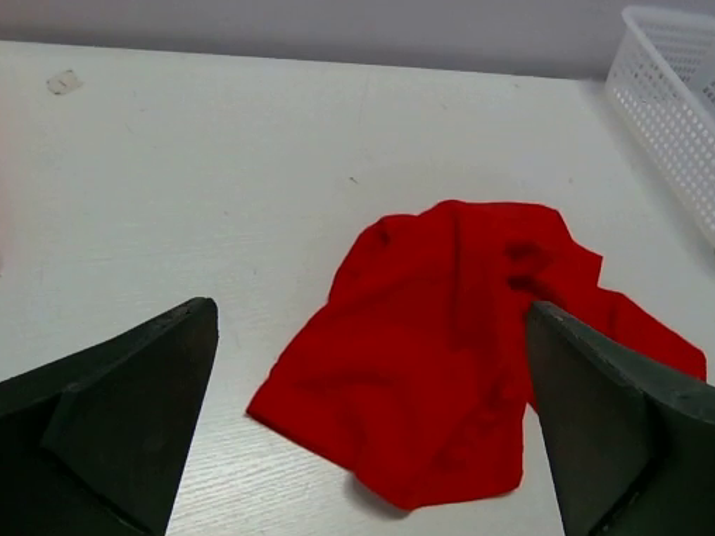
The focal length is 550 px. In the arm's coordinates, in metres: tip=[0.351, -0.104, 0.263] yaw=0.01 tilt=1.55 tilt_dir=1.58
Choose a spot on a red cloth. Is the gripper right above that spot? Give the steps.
Red cloth: at (403, 381)
Spot straight below the gripper: (242, 514)
Error right in the image: about 0.097 m
Error up in the image: about 0.095 m
Image right, in the arm's axes = (cos(yaw), sin(yaw)) = (cos(0.01), sin(0.01)) = (1.000, 0.010)
Image up, in the arm's axes = (-sin(yaw), cos(yaw)) = (-0.010, 1.000)
Move = error right * image right + error up * image up = 0.097 * (1.000, 0.010) + 0.095 * (-0.010, 1.000) = (0.096, 0.096) m
Target = tip + move = (0.351, -0.104) + (0.096, 0.096) = (0.447, -0.008) m
Distance to move = sqrt(0.096^2 + 0.096^2) = 0.136 m
Lined up (within 0.02 m)? 0.136 >= 0.02, so no
